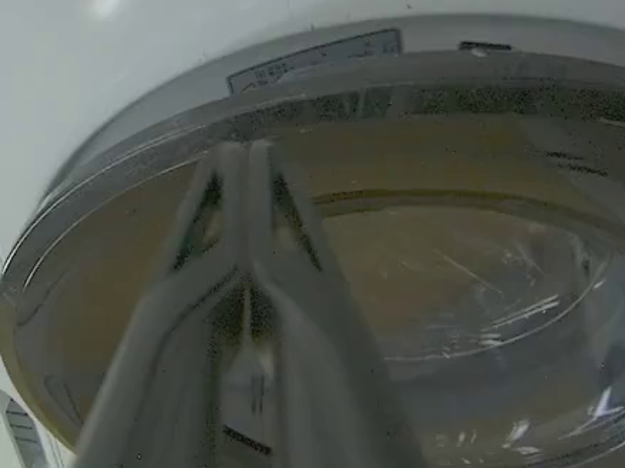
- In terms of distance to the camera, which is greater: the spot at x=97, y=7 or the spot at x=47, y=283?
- the spot at x=47, y=283
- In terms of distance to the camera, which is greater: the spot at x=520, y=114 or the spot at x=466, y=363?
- the spot at x=466, y=363
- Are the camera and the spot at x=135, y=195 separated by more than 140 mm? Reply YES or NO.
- YES
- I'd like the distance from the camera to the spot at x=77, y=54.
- 287 mm
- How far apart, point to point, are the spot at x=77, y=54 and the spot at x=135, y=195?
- 66 mm
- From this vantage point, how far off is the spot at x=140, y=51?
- 285 mm
